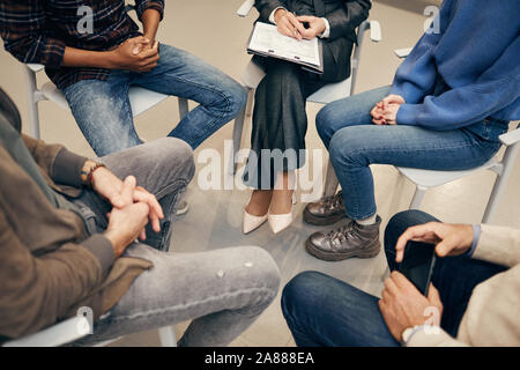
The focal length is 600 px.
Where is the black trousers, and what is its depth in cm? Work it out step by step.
Position in the image: (280, 120)
Opposite edges: (264, 189), (291, 63)
Size in pixels = sqrt((291 - 264)^2 + (189 - 63)^2) = 129 px
Physical size ≈ 43.0 cm
Depth = focal length * physical size / size in pixels = 600 * 43.0 / 129 = 200.0 cm
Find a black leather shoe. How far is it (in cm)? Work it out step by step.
Position in the image: (346, 242)
Opposite edges: (306, 249), (378, 236)
Size in pixels = sqrt((378 - 306)^2 + (249 - 236)^2) = 73 px
Physical size ≈ 24.6 cm
Depth = focal length * physical size / size in pixels = 600 * 24.6 / 73 = 202.2 cm
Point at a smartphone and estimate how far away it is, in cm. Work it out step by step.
Position in the image: (418, 265)
Opposite edges: (418, 243), (418, 290)
Size in pixels = 290 - 243 = 47 px
Physical size ≈ 12.7 cm
Depth = focal length * physical size / size in pixels = 600 * 12.7 / 47 = 162.1 cm
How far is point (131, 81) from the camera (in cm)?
196.0
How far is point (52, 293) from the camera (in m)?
1.246
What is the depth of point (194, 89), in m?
2.017
